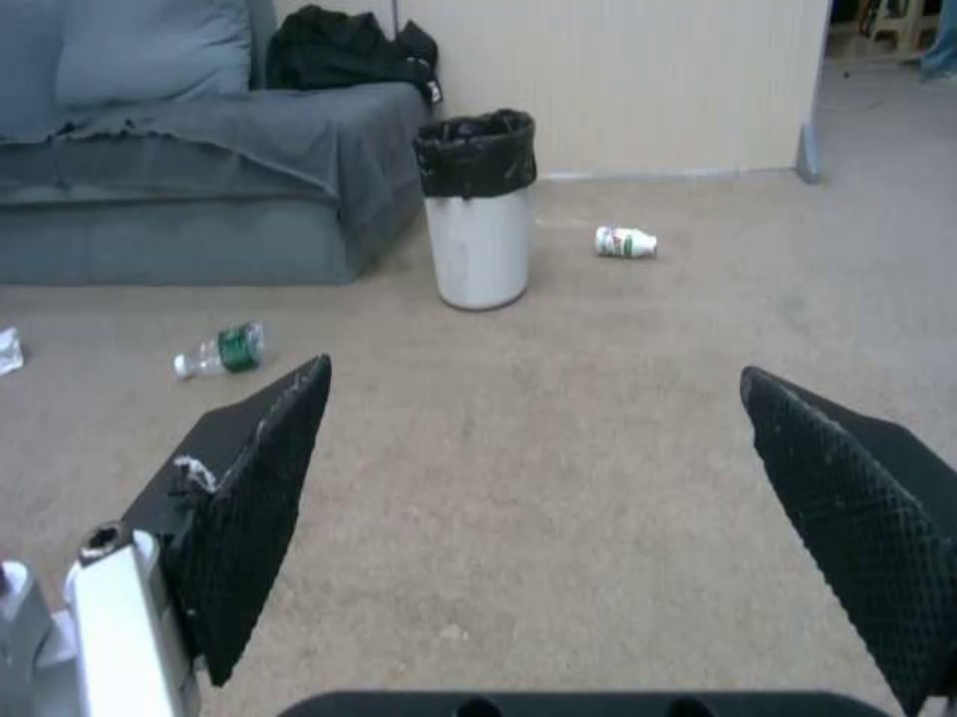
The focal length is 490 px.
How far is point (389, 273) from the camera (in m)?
1.215
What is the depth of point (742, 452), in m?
0.652
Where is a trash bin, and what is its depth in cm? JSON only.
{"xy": [480, 214], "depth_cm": 93.0}
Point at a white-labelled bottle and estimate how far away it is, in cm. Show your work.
Position in the image: (625, 241)
Endpoints: (594, 240), (656, 245)
Apparent size = sqrt((656 - 594)^2 + (245 - 240)^2) = 62 px
True size ≈ 14.2 cm
Depth = focal length * true size / apparent size = 490 * 14.2 / 62 = 112.2 cm
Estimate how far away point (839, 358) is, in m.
0.791
